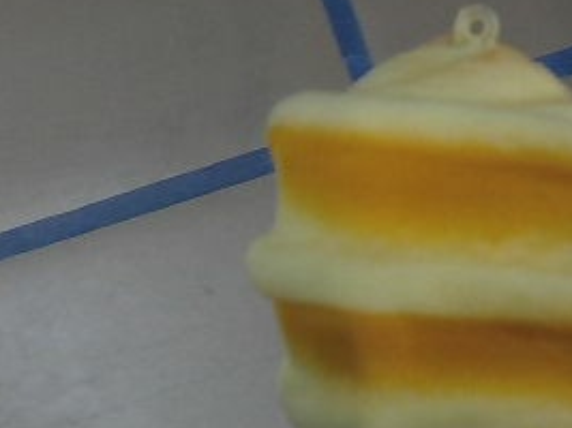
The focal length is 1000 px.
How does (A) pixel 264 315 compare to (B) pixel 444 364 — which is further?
(A) pixel 264 315

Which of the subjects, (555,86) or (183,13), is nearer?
(555,86)

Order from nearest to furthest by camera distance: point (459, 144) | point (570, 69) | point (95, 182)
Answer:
point (459, 144) → point (570, 69) → point (95, 182)

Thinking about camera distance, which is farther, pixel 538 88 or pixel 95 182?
pixel 95 182

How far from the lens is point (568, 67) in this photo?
35.2 cm

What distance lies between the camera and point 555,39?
0.351 metres

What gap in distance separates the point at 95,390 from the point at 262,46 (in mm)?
147

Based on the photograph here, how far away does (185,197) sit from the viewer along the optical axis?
14.77 inches

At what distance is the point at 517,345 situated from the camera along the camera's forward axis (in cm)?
11.6

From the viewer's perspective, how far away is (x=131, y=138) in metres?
0.372

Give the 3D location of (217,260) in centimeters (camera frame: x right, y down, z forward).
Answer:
(-2.5, 1.7, 37.9)

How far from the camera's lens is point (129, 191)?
0.376 m

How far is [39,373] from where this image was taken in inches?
15.52

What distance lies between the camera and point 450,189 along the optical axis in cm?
11.5

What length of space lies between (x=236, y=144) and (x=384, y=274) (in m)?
0.257

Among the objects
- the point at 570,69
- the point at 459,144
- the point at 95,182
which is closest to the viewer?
the point at 459,144

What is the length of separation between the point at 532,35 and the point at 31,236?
200 millimetres

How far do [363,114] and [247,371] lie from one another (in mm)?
281

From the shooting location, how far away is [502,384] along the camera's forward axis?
0.117 meters

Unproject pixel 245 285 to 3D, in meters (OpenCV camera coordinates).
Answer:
(-0.015, 0.027, 0.380)

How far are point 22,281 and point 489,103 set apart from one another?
29.7 cm

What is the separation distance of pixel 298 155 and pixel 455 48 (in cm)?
3.0

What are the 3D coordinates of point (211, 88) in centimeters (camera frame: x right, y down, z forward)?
(-2.7, -4.6, 36.5)
